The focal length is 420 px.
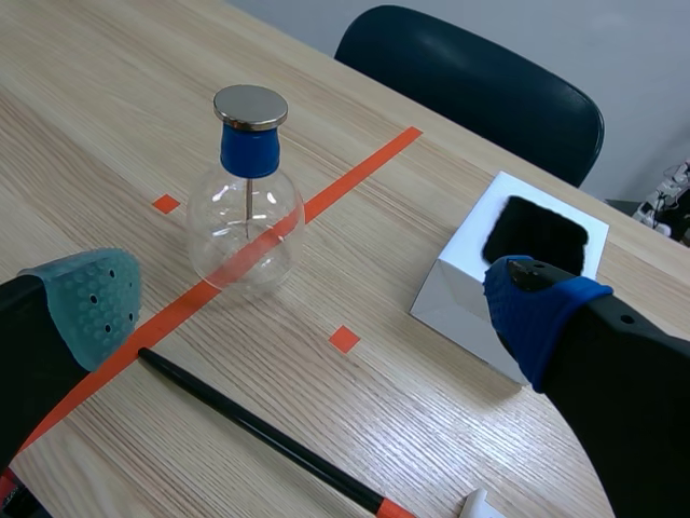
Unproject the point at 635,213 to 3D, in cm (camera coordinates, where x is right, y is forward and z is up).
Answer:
(104.9, 154.2, 16.2)

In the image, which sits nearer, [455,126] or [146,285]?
[146,285]

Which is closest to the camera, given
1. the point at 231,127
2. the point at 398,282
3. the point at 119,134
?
the point at 231,127

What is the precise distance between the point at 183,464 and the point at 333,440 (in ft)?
0.326

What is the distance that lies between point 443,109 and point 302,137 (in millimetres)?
245

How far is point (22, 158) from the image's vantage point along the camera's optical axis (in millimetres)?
403

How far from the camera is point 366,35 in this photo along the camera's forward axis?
0.657m

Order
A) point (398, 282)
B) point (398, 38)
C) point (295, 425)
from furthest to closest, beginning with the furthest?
1. point (398, 38)
2. point (398, 282)
3. point (295, 425)

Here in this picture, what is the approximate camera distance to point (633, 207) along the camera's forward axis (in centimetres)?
161.5

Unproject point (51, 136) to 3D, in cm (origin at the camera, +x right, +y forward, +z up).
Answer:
(-31.0, 42.9, 12.4)

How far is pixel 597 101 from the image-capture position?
1330 mm

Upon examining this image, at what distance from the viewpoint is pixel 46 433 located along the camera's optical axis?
10.38 inches

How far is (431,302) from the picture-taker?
35.2cm

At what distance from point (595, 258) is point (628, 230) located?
9.05 inches

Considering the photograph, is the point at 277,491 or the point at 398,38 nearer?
the point at 277,491

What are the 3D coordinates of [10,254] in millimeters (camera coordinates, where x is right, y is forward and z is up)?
(-277, 337, 2)

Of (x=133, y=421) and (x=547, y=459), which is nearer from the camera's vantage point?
(x=133, y=421)

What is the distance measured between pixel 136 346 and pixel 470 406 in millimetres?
260

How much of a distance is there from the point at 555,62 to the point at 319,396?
1354mm

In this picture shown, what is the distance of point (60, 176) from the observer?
398mm

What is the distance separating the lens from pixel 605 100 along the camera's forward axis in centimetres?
131.9

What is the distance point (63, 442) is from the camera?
262 millimetres

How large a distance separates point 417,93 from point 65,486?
2.015 ft
